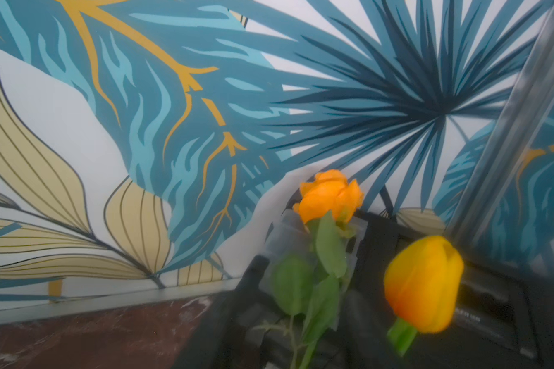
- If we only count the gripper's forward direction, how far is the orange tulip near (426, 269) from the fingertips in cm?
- 3.5 centimeters
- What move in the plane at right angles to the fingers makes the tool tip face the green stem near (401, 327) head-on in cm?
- 6.2 centimeters right, 6.1 centimeters down
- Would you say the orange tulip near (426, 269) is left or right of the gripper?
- Right
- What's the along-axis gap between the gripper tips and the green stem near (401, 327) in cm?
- 3.1 centimeters
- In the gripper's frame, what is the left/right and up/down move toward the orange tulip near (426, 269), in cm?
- 6.8 centimeters right, 2.4 centimeters down
